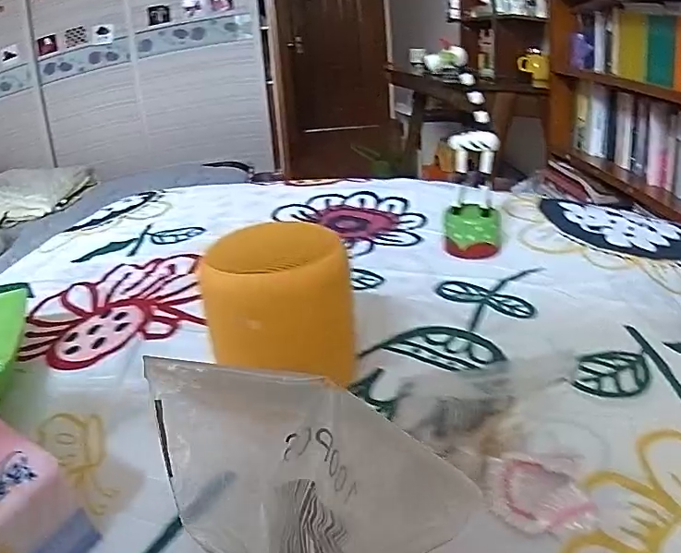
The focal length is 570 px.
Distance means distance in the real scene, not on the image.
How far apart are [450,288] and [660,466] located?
0.192 m

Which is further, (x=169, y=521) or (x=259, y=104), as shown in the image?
(x=259, y=104)

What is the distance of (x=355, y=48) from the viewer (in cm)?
520.9

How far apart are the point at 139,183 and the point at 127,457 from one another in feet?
7.320

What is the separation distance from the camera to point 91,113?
11.139ft

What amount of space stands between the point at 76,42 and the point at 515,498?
384.3cm

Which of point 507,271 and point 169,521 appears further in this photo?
point 507,271

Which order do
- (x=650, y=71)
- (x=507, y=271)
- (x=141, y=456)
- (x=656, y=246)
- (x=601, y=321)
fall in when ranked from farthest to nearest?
(x=650, y=71) > (x=656, y=246) > (x=507, y=271) > (x=601, y=321) > (x=141, y=456)

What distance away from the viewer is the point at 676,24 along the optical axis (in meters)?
1.074

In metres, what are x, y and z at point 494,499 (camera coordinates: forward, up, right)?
(0.216, -0.090, 0.065)

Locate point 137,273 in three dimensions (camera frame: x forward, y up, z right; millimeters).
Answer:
(454, 8, -167)

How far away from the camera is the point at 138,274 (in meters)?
0.450

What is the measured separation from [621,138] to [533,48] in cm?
85.7

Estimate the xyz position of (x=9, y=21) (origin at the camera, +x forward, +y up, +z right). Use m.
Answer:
(3.045, 1.850, -2.075)

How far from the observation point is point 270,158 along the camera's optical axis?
364.0 centimetres

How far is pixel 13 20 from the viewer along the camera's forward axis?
3.047 m

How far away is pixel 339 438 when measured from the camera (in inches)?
4.29

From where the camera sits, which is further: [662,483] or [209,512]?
[662,483]

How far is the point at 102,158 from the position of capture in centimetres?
350.9

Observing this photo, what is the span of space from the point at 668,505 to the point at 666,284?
238 millimetres

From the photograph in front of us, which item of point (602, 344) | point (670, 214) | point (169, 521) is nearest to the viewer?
point (169, 521)

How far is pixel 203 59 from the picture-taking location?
3356mm

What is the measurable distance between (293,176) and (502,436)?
11.573 feet
